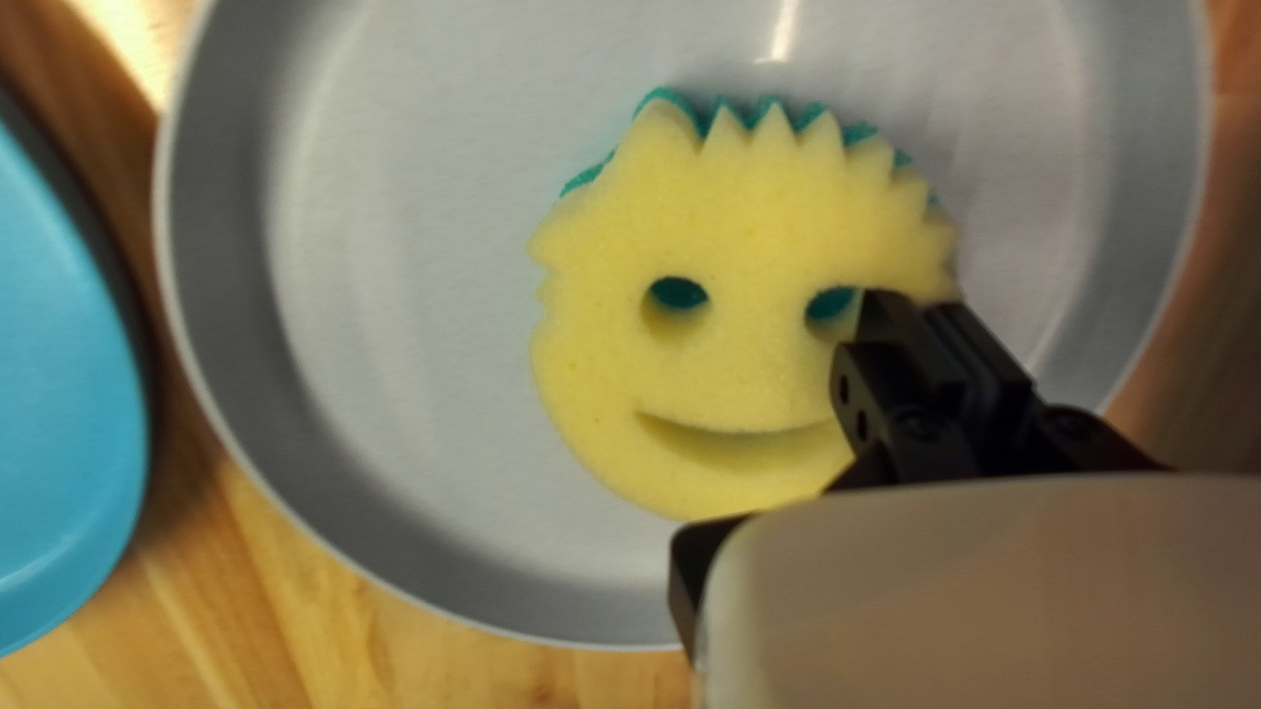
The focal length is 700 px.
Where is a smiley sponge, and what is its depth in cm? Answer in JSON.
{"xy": [716, 242], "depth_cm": 14.4}
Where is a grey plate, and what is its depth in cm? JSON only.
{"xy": [387, 124], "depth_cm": 16.6}
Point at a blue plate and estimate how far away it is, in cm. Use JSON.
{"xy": [72, 390], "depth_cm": 19.5}
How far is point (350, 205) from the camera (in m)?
0.175
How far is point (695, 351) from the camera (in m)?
0.154
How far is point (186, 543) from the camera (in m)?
0.231
